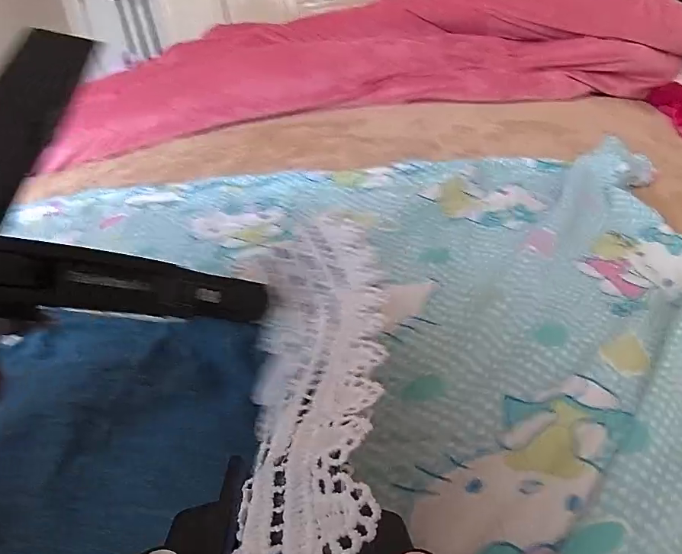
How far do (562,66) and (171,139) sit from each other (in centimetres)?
75.7

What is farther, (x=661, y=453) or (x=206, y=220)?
(x=206, y=220)

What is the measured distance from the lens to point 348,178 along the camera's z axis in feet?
1.510

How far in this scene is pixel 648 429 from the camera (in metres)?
0.170

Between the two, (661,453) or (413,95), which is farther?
(413,95)

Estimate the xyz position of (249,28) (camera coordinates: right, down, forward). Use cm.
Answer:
(-22.8, -69.7, 115.0)

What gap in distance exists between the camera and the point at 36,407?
22.7 centimetres

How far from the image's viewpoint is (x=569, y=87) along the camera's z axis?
778mm

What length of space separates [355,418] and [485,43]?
3.142 ft

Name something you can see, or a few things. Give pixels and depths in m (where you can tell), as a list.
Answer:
- lace hem (314, 465)
- denim (110, 405): 0.222 m
- sheet (597, 389): 0.201 m

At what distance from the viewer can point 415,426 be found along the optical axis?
205mm

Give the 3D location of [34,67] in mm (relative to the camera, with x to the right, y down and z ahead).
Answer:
(-101, -78, 125)

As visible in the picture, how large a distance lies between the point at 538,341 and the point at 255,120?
2.194 ft

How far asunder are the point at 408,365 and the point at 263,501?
6.41 inches

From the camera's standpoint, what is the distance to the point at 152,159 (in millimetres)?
679

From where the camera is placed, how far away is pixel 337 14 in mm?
1053

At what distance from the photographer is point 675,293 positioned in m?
0.275

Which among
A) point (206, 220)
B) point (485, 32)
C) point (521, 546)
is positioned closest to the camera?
point (521, 546)
